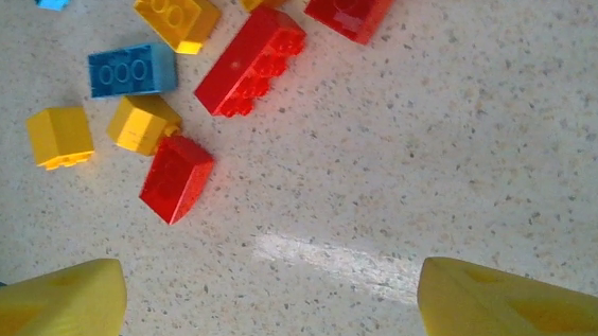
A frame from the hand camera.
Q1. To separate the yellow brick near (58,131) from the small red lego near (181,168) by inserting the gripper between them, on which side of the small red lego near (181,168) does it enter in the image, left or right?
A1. left

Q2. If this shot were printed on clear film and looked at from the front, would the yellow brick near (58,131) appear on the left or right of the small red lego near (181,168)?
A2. left

